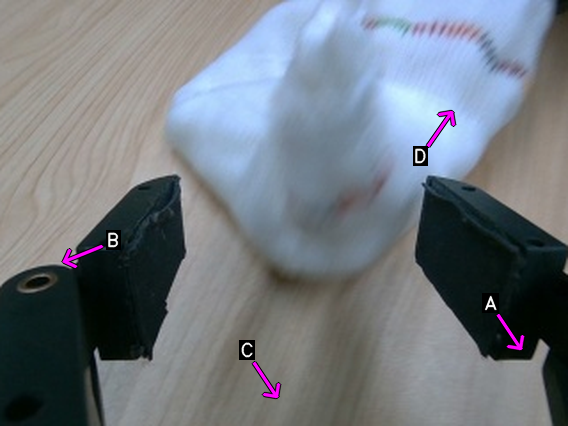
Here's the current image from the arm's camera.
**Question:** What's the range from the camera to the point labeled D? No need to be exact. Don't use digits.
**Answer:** one hundred eighteen millimetres

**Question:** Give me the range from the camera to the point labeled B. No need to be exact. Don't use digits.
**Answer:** one hundred thirty-nine millimetres

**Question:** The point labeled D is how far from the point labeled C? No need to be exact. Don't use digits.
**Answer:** one hundred two millimetres

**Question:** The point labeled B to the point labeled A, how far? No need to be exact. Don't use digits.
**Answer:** one hundred forty-one millimetres

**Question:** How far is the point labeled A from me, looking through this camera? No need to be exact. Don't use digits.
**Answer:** seventy-three millimetres

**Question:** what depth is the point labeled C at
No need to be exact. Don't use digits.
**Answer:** one hundred seventeen millimetres

